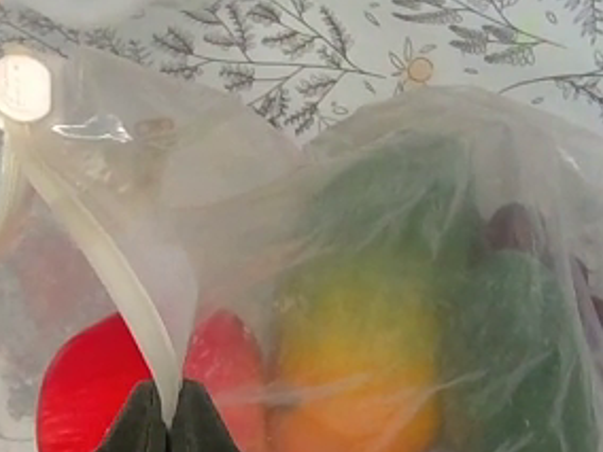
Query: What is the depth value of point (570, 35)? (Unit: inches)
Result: 14.1in
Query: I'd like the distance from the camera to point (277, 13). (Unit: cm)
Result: 40.2cm
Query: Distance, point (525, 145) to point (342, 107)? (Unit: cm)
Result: 8.2cm
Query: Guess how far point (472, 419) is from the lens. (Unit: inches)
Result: 10.9in
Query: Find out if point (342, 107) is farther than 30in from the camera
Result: nope
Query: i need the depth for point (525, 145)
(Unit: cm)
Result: 34.8cm
